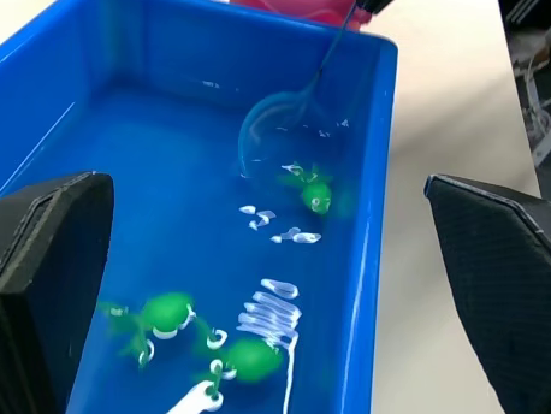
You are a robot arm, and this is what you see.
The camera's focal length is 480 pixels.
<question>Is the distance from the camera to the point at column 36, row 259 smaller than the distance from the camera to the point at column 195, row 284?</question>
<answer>yes</answer>
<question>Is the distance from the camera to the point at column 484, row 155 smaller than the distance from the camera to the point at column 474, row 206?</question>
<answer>no</answer>
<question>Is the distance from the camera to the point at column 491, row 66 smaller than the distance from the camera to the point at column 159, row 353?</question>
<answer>no</answer>
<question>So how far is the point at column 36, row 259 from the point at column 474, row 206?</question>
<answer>About 7.0 cm apart.</answer>
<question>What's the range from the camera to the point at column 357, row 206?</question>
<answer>18.6 cm, roughly.</answer>
